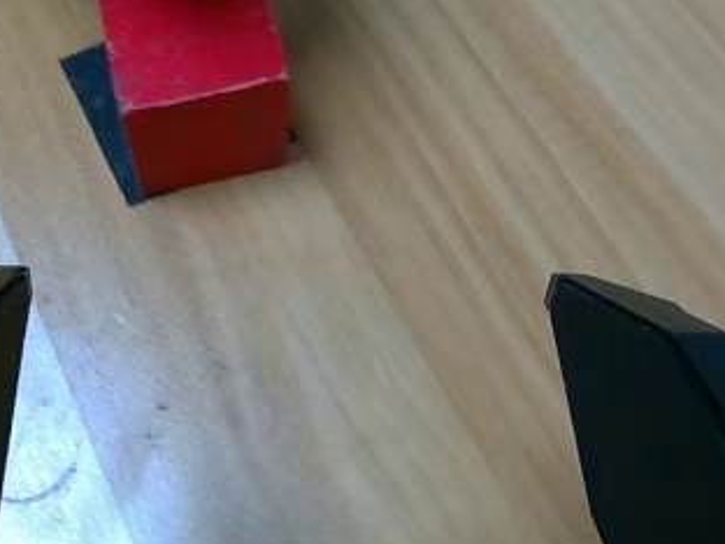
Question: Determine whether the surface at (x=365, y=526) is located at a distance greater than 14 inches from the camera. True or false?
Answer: false

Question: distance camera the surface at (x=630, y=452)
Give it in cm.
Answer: about 11.2 centimetres

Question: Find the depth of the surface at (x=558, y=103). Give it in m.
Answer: about 0.261 metres

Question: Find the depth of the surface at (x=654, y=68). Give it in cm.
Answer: about 26.8 centimetres

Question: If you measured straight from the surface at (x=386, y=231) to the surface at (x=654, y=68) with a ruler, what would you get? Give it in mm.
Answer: about 91 millimetres

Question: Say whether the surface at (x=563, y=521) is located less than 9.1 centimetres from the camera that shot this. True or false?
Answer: false

